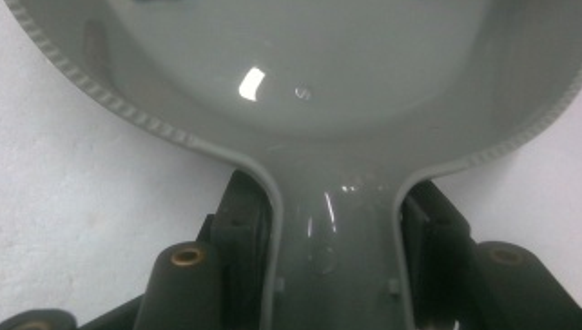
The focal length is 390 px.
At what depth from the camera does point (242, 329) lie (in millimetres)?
73

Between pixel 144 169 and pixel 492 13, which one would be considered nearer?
pixel 144 169

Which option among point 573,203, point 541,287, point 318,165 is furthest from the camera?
point 573,203

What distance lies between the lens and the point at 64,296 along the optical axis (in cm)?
9.8

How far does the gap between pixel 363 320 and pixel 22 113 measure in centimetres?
10.4

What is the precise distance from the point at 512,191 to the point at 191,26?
11.1cm

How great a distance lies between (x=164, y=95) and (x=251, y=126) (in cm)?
2.2

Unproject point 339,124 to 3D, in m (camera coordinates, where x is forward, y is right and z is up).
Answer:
(0.109, 0.014, 0.011)

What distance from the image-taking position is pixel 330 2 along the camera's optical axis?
0.132 m

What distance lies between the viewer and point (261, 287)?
0.247 ft

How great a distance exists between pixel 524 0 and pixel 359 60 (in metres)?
0.071

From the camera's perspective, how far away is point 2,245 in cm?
9.9

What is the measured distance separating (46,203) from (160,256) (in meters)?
0.053

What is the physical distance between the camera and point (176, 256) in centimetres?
7.1

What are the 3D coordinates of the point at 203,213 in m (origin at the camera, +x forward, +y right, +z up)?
(0.109, -0.024, -0.013)

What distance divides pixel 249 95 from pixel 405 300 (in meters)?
0.064

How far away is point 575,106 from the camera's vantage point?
0.139m

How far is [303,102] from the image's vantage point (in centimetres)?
11.0

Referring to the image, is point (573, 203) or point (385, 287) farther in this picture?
point (573, 203)

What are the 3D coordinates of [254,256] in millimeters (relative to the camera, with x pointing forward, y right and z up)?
(74, -7, -17)

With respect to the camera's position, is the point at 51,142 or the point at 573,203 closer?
the point at 51,142

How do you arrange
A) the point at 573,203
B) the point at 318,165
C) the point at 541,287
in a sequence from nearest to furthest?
the point at 541,287 < the point at 318,165 < the point at 573,203

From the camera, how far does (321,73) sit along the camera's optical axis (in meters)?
0.117
